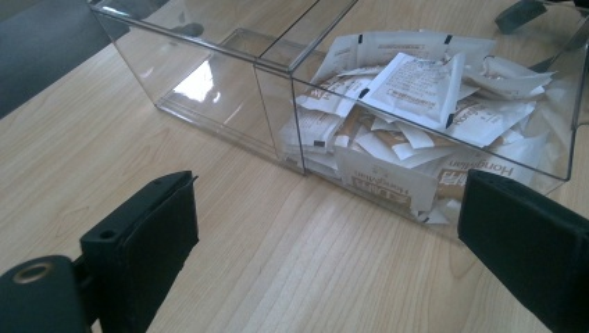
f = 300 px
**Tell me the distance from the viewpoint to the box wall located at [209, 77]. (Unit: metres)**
0.214 metres.

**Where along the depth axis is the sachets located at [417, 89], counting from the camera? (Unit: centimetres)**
19.5 centimetres.

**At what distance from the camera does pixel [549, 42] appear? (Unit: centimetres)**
31.7 centimetres.

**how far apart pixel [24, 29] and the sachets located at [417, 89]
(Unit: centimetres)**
228.0 centimetres.

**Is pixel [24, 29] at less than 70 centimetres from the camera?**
No.

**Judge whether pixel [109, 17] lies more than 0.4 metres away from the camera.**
No.

